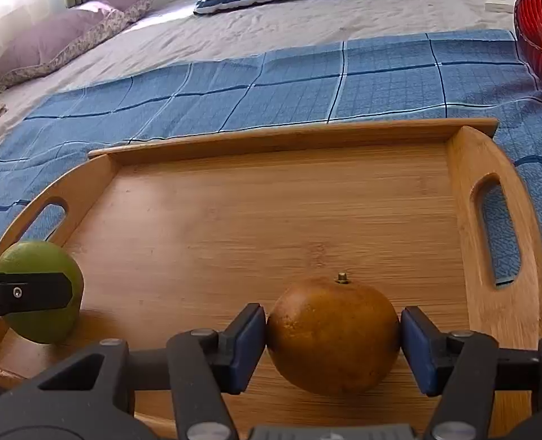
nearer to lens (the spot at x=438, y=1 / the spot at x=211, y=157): The spot at x=211, y=157.
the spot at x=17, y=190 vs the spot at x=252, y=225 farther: The spot at x=17, y=190.
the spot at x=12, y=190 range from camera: 0.449 meters.
